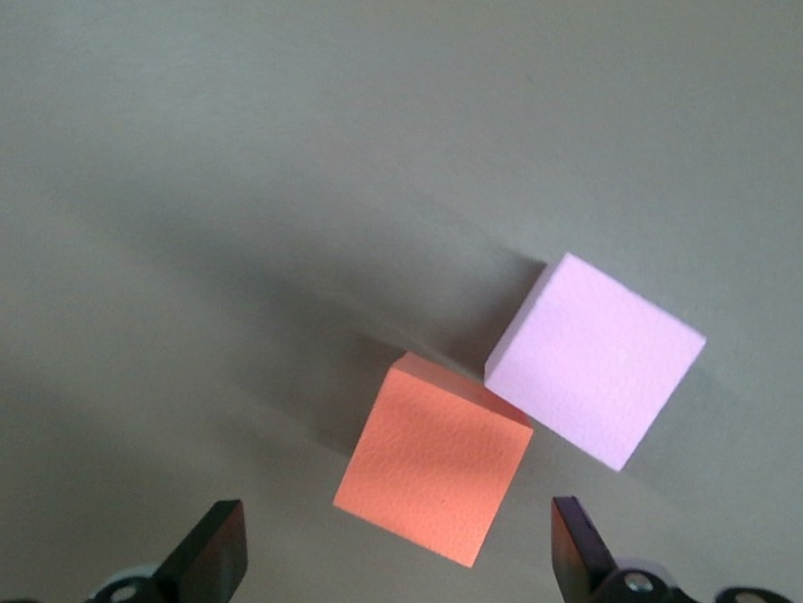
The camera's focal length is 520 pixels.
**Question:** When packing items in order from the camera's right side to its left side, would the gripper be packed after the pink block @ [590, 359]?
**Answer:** Yes

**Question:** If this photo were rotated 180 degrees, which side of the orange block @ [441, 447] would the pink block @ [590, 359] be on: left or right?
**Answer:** Left

